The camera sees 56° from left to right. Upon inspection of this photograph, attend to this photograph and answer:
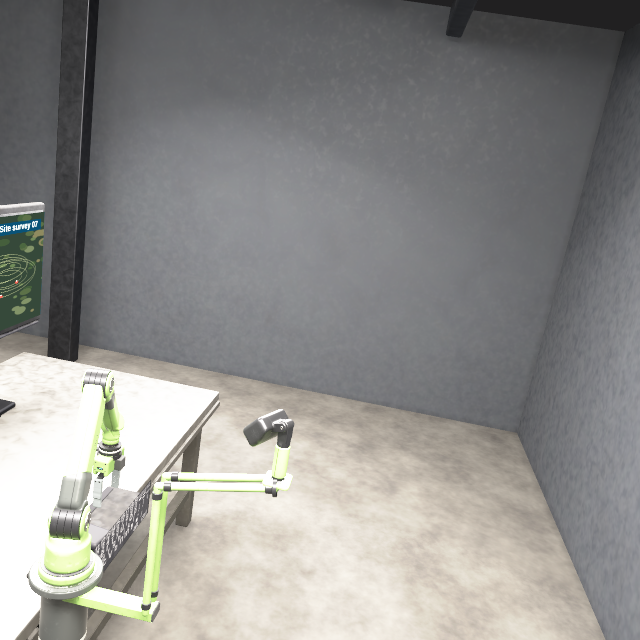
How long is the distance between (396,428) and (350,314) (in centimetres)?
102.2

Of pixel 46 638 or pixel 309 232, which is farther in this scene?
pixel 309 232

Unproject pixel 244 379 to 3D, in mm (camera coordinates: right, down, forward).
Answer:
(-670, 528, 5387)

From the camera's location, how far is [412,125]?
472.6 centimetres

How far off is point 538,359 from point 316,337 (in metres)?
1.85

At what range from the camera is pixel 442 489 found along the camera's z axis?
4.07 metres

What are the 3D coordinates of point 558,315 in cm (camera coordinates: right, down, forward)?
(183.3, -3.5, 466.7)

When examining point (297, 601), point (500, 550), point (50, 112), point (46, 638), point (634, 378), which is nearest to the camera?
point (46, 638)

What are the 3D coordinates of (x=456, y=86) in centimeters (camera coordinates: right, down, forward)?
(103.8, -177.5, 461.7)

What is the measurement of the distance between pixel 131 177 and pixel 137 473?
3448 millimetres

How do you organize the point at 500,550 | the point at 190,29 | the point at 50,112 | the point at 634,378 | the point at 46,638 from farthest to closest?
the point at 50,112 → the point at 190,29 → the point at 500,550 → the point at 634,378 → the point at 46,638

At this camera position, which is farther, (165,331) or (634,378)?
(165,331)

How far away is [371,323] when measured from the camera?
515.0 cm

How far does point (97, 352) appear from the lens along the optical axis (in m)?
5.45

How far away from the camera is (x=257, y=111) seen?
485.6cm

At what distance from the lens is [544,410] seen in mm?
4563

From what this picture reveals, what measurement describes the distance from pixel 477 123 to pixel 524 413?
2.39 metres

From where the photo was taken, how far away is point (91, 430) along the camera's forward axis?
1.47 m

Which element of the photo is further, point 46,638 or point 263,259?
point 263,259

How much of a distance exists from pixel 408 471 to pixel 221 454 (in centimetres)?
129.7

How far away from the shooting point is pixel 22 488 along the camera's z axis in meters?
2.11

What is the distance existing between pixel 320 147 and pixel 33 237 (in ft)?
8.88

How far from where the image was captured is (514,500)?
408.1 centimetres
